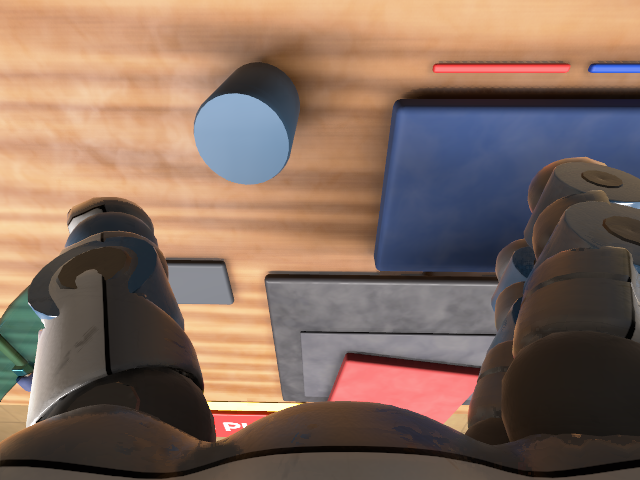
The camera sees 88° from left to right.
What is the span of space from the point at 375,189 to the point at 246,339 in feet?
1.24

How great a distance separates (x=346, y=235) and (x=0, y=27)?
41.5 centimetres

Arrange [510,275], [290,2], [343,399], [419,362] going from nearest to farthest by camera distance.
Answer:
[510,275], [290,2], [419,362], [343,399]

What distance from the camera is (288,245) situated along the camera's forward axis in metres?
0.47

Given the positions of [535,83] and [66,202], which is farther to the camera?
[66,202]

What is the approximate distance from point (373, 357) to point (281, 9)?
1.711 ft

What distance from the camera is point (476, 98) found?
342 mm

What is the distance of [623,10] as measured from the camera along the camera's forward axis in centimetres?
29.3

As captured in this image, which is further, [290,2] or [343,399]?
[343,399]

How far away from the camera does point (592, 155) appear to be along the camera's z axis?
341mm

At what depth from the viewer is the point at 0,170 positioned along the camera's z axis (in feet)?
1.33

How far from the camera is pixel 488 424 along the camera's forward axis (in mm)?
70

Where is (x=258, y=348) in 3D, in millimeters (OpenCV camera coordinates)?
(-117, 206, 630)

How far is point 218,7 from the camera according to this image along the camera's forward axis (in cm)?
29.8

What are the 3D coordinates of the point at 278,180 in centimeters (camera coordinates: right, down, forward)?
(-5.1, -7.3, 40.6)

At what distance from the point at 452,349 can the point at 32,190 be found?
26.29 inches

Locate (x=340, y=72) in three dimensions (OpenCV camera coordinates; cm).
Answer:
(2.0, -16.7, 32.9)

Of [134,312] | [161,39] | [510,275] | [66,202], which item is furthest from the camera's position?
[66,202]

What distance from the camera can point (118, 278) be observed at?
0.07 metres

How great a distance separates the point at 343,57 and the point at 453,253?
26.7 cm

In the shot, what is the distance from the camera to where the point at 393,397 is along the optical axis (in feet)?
2.11

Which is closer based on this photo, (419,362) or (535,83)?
(535,83)

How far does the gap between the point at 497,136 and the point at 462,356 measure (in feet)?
1.35
